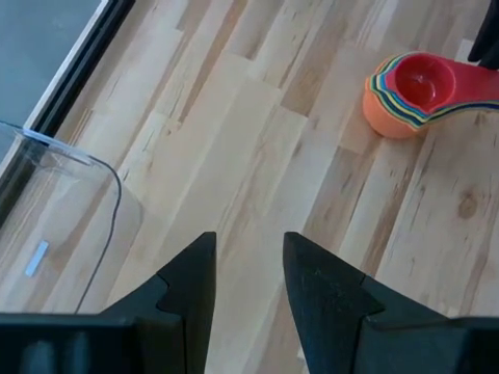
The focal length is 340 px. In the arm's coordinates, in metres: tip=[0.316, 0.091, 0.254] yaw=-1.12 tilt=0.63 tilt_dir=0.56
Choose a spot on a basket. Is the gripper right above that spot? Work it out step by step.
Basket: at (45, 224)
Spot straight below the gripper: (253, 275)
Offset right in the image ≈ -0.240 m
Offset up in the image ≈ 0.058 m
Image right, in the arm's axes = (cos(yaw), sin(yaw)) = (cos(-1.12), sin(-1.12)) = (0.436, -0.900)
Image up, in the arm's axes = (-sin(yaw), cos(yaw)) = (0.900, 0.436)
Move = offset right × image right + offset up × image up = -0.240 × (0.436, -0.900) + 0.058 × (0.900, 0.436) = (-0.052, 0.241) m
Target = tip + move = (0.316, 0.091) + (-0.052, 0.241) = (0.264, 0.332) m
Distance to move = √((-0.052)² + 0.241²) = 0.247 m
Lined up (within 0.02 m)? 0.247 ≥ 0.02, so no
